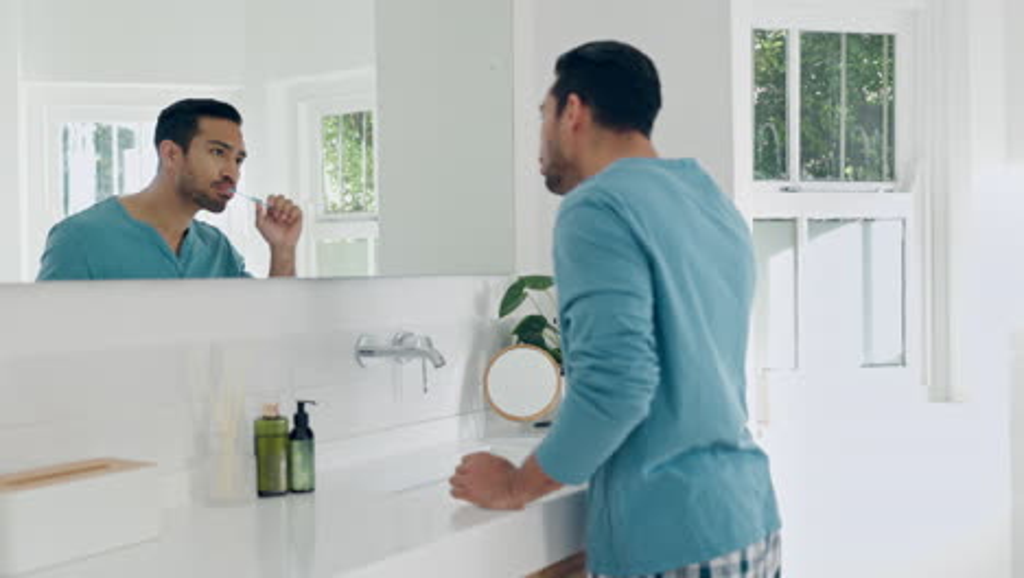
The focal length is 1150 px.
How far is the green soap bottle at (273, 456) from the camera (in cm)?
185.6
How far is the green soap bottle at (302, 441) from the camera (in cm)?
187.0
